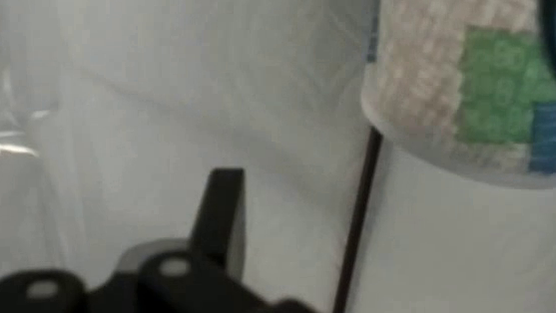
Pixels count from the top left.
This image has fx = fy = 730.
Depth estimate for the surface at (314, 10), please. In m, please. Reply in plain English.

The estimated depth of the surface at (314, 10) from the camera is 0.213 m.

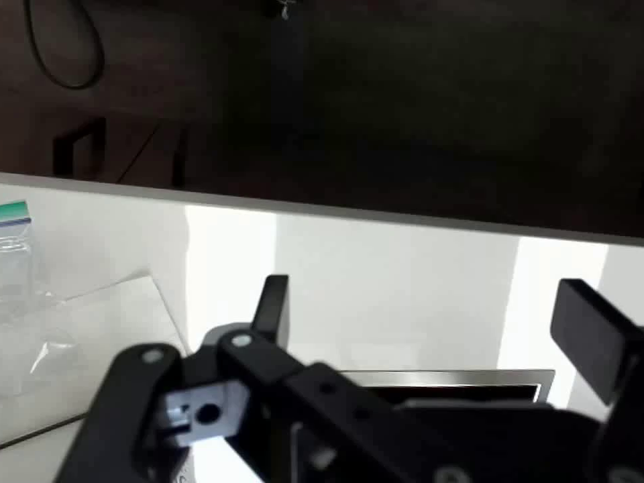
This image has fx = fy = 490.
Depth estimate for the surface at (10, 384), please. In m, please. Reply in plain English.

The estimated depth of the surface at (10, 384) from the camera is 0.407 m.

